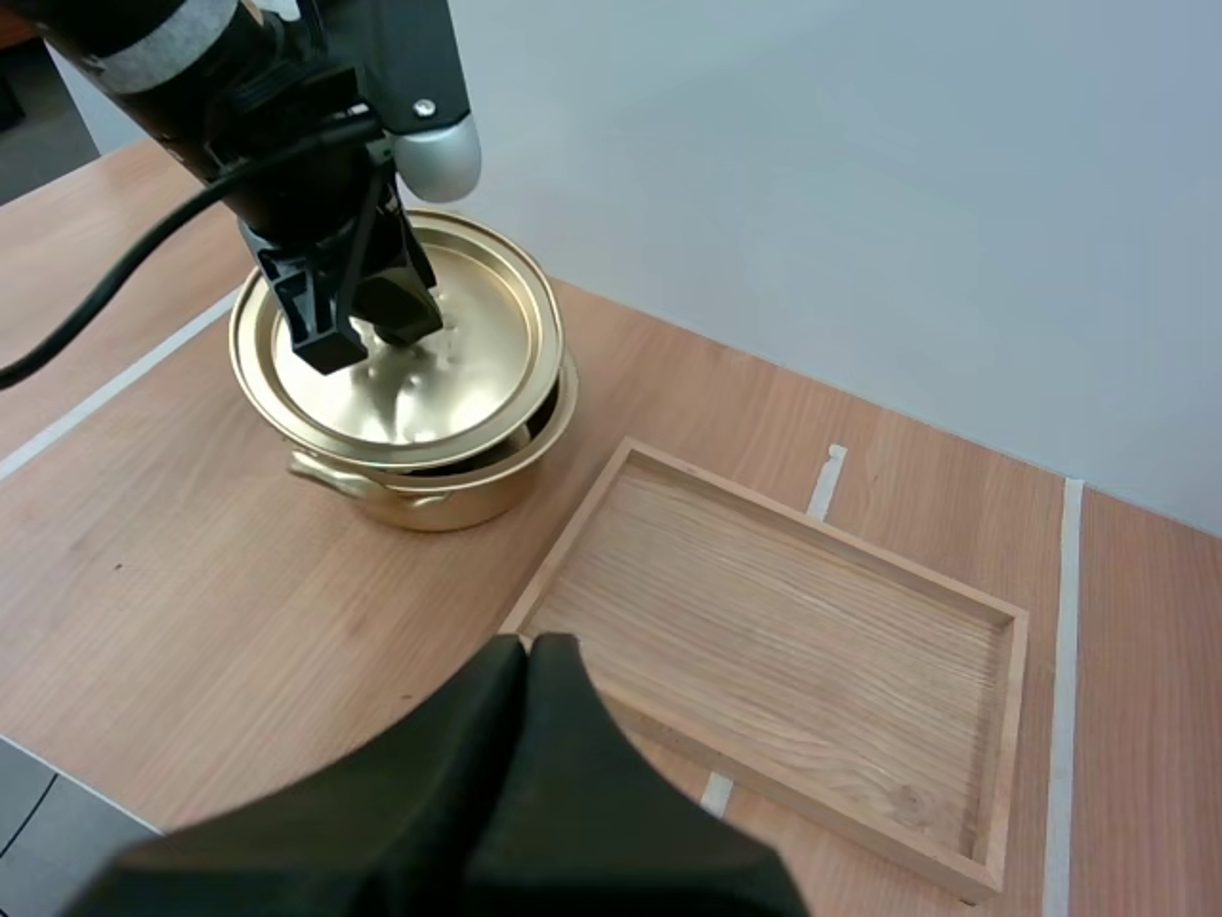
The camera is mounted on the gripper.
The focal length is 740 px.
Length of the tray (longest side) in millimetres? Digits only.
257

Length of the straight line joining the desk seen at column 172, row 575 and the tray seen at column 781, row 610 in millimetres? Digits only.
336

